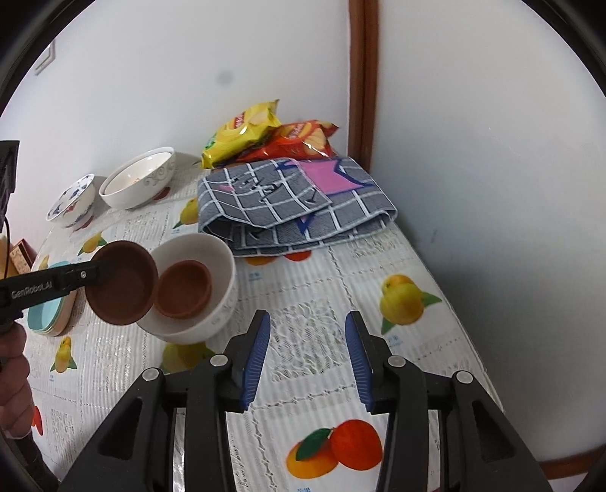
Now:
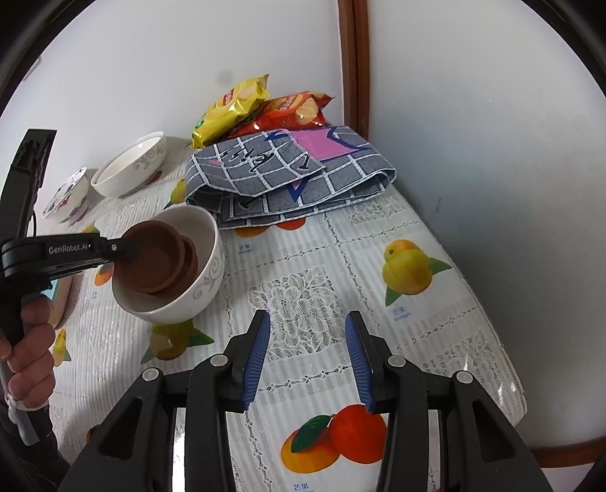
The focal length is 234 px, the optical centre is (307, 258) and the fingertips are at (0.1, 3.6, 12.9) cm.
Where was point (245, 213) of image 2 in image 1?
[257, 243]
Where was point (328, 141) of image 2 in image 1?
[335, 175]
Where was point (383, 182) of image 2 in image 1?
[384, 220]
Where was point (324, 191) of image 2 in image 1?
[329, 226]
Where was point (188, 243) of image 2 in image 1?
[203, 270]
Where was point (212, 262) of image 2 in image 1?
[230, 292]
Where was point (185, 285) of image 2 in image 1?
[201, 310]
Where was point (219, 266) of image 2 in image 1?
[235, 295]
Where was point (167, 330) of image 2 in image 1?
[180, 350]
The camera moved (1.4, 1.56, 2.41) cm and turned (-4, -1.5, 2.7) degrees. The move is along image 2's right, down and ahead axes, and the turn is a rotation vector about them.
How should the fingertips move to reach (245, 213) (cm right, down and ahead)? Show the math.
Same point in image 1: (257, 243)
Lens distortion: small
With the camera's turn undone = (257, 243) rotated by (4, 1.5, -2.7) degrees = (262, 229)
Shift in x = 262 - 245 = 17 px
Pixels from centre = 262 - 307 = -45 px
Depth = (focal length * move right - pixels from centre * move ahead) / shift = (234 * 1.4 - (-45) * 2.41) / 17 = (327.6 - (-108.45)) / 17 = 436.05 / 17 = 25.7 cm
Right of the camera: about -7.0 cm
Down from the camera: about -5.1 cm
Offset = (right, down, depth) - fingertips = (-7.0, -5.1, 25.7) - (0.1, 3.6, 12.9) = (-7.1, -8.7, 12.8) cm
Would closing now pinch that exact spot? no
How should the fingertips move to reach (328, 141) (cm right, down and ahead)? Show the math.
Same point in image 1: (335, 175)
Lens distortion: too large to triangulate
Depth: about 30.3 cm
Right of the camera: about 2.9 cm
Down from the camera: about -16.7 cm
Offset = (right, down, depth) - fingertips = (2.9, -16.7, 30.3) - (0.1, 3.6, 12.9) = (2.8, -20.3, 17.4) cm
Would closing now pinch that exact spot? no
